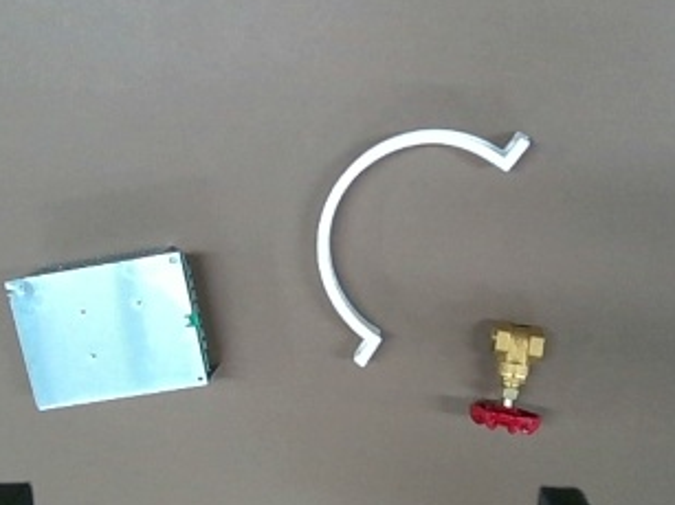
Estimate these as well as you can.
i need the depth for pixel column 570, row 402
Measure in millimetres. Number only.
633
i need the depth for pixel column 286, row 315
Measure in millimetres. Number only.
634
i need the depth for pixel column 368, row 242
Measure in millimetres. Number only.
618
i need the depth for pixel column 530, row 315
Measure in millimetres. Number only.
621
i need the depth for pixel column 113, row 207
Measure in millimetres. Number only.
626
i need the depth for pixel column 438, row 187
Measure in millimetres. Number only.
607
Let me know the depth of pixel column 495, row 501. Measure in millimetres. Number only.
654
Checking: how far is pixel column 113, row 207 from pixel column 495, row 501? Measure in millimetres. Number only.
362
